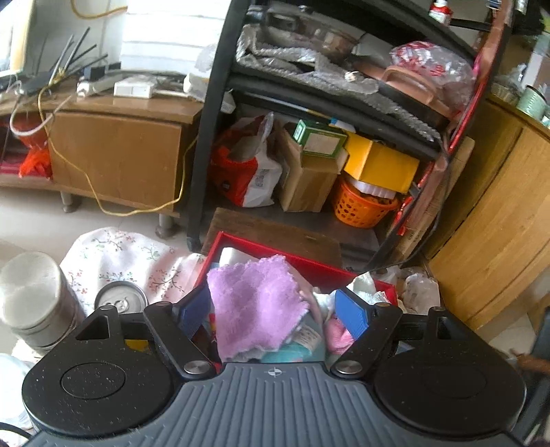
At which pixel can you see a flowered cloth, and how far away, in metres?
(117,251), 0.339 metres

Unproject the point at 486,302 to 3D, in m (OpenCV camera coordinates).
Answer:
(0.584, 0.195, 0.508)

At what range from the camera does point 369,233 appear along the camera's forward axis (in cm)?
79.4

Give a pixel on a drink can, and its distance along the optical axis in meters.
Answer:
(120, 301), 0.192 meters

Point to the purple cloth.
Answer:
[254, 303]

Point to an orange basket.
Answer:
(364, 206)

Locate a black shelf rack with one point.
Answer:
(206, 138)

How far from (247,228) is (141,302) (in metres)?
0.308

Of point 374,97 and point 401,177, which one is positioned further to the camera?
point 401,177

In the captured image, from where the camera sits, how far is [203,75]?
51.4 centimetres

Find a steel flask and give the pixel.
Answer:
(31,299)

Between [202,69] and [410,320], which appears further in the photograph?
[202,69]

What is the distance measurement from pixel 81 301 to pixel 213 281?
0.195m

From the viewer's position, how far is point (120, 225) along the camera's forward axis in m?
0.687

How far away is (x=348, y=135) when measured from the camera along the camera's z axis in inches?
25.97

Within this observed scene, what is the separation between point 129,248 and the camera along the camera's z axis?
1.152 ft

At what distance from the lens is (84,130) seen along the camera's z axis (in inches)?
17.92

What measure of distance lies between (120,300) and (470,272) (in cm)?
82.9

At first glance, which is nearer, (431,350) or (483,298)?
(431,350)

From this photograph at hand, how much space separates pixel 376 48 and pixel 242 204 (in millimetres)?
687

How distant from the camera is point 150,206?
60.8 cm

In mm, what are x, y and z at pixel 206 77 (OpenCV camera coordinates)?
(-160, -366, 514)

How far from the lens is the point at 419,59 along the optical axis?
36.6 cm
